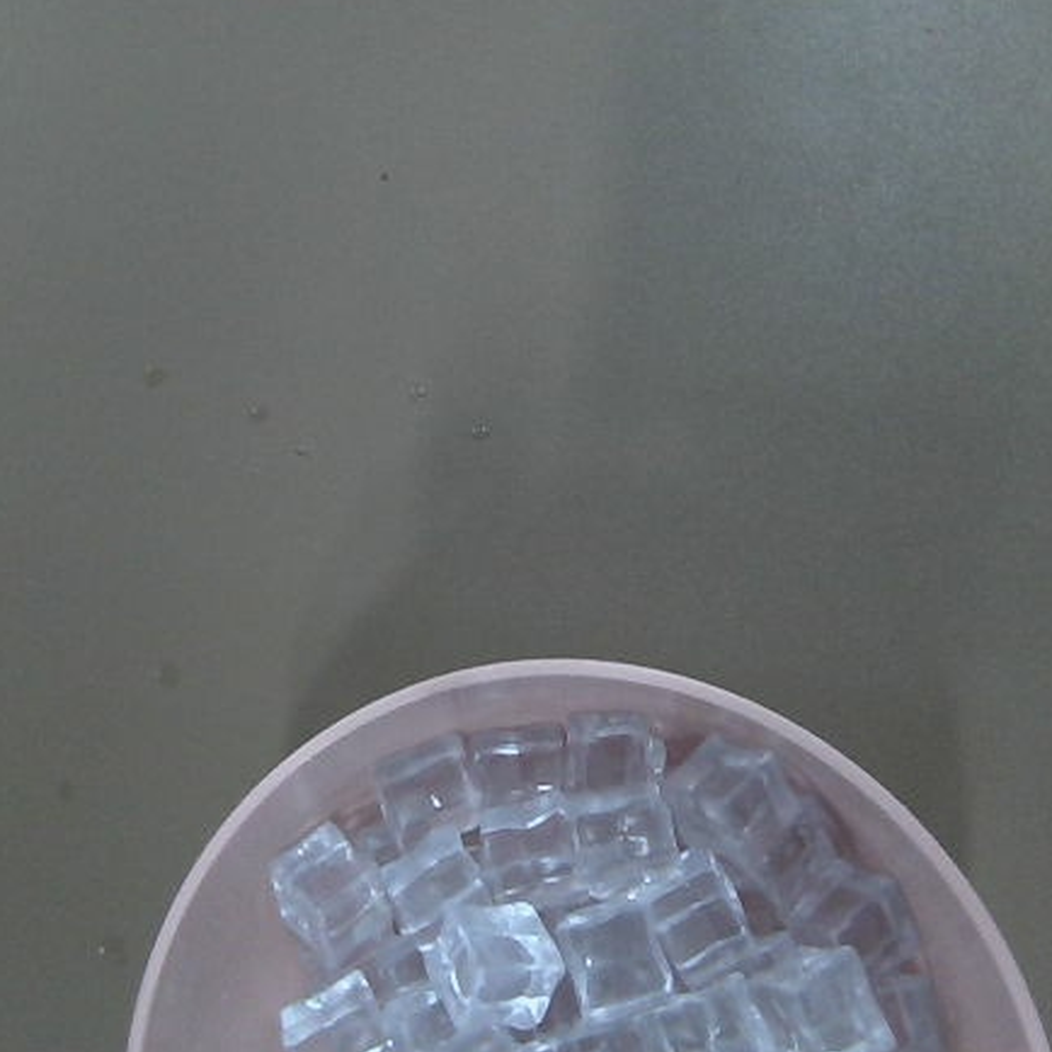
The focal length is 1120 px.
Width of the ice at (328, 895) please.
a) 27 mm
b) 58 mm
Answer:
a
